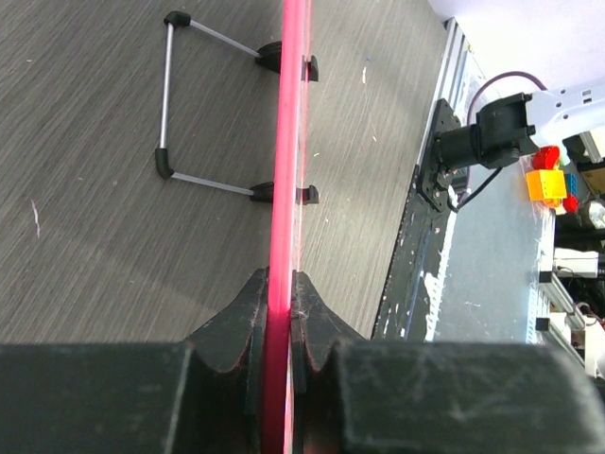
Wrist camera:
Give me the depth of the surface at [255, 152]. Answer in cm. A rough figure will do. 41 cm.
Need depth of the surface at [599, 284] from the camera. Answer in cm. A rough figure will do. 328 cm.
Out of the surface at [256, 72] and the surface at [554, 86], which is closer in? The surface at [256, 72].
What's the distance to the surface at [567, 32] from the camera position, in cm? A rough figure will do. 78 cm.
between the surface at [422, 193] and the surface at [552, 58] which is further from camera The surface at [552, 58].
